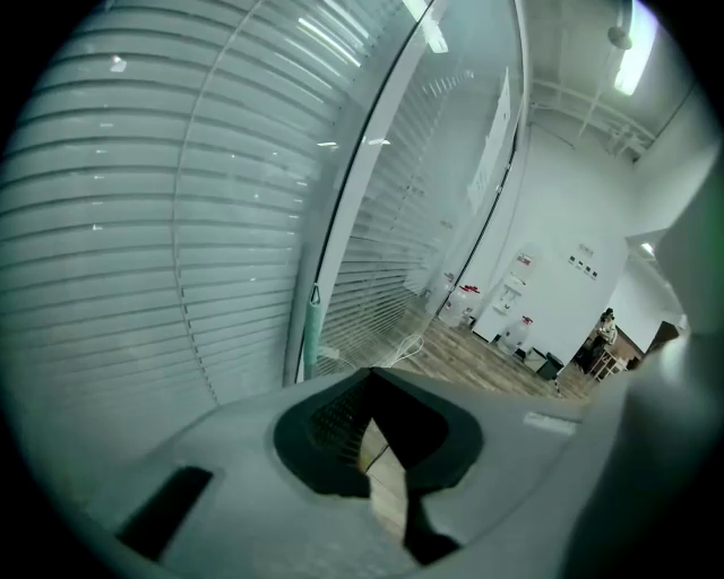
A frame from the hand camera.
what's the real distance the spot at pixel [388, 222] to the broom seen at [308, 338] about 10.3 in
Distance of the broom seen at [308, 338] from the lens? about 9.7 in
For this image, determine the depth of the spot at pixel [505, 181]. about 61.9 in
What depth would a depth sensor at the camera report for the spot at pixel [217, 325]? about 7.2 in
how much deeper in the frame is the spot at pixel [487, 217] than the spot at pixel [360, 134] about 63.7 in
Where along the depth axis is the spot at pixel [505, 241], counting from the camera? about 73.2 in
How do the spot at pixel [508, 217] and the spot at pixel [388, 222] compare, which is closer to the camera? the spot at pixel [388, 222]
